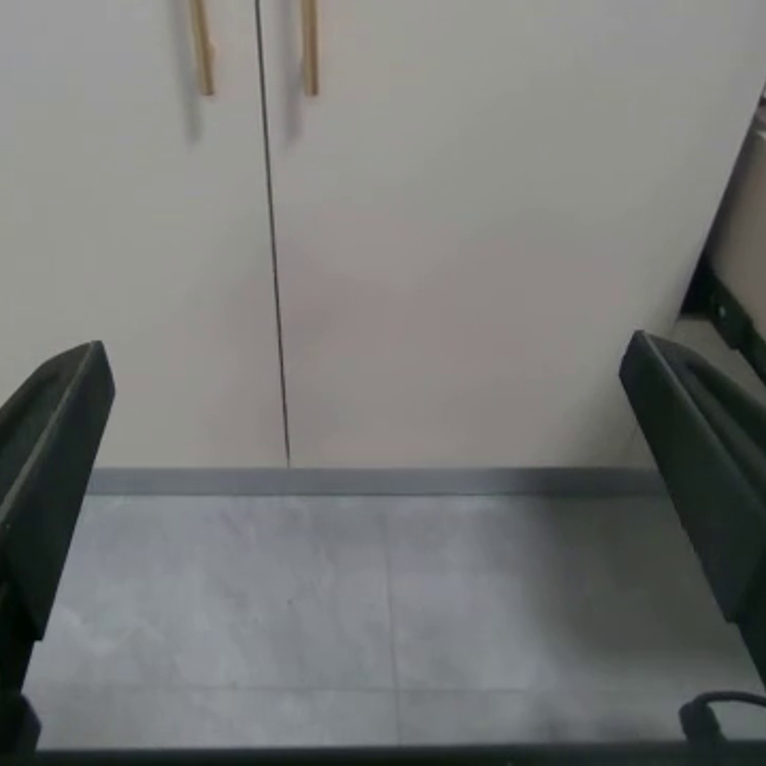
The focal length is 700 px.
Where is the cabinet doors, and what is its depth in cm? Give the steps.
Location: (279, 235)
Edge pixels: (277, 234), (705, 234)
Size in the image = 705 - 277 = 428 px
True size ≈ 40.0 cm
Depth = focal length × true size / size in the image = 700 × 40.0 / 428 = 65.4 cm
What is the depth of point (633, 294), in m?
0.693
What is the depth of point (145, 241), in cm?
65.6
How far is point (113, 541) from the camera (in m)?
0.932
